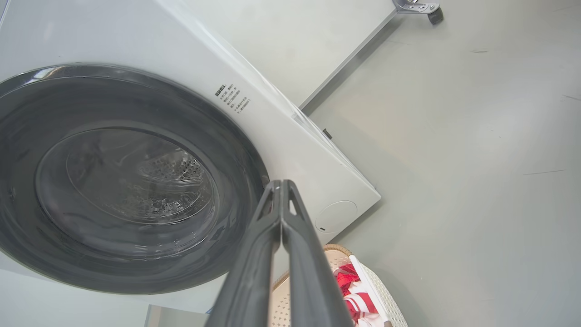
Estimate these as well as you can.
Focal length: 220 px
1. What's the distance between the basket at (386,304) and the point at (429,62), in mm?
About 737 mm.
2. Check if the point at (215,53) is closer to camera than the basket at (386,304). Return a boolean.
true
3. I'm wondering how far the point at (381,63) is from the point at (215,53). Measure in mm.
Around 815 mm, point to point.
